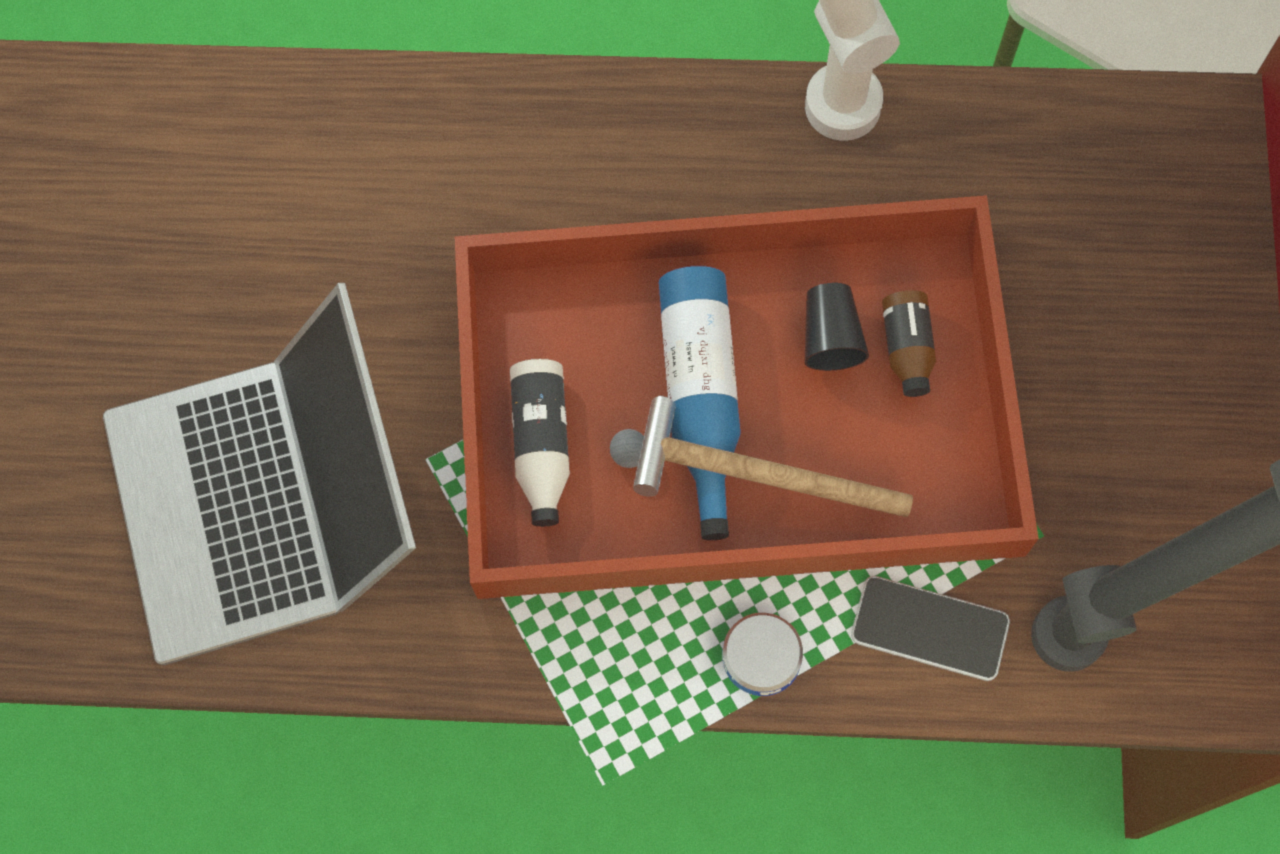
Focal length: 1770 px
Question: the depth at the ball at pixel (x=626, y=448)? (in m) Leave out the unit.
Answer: 1.94

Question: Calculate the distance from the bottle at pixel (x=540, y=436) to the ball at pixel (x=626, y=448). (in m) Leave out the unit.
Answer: 0.10

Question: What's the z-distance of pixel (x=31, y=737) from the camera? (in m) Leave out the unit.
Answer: 2.74

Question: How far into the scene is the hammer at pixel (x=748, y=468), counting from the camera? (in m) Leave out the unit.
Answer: 1.90

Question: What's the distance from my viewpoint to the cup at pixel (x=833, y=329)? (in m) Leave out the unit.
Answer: 1.95

